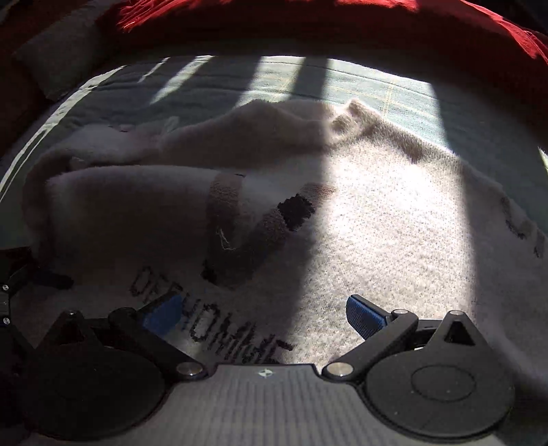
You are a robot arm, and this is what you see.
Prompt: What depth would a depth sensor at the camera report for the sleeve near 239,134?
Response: 256 millimeters from the camera.

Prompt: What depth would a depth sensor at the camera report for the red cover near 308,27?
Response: 428 millimeters from the camera.

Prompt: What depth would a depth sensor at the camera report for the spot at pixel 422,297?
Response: 162 millimeters from the camera.

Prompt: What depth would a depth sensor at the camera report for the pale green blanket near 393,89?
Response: 307 millimeters from the camera.

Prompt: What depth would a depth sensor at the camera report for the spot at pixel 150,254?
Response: 220 millimeters from the camera.

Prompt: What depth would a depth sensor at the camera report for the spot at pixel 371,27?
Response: 369 millimeters from the camera.

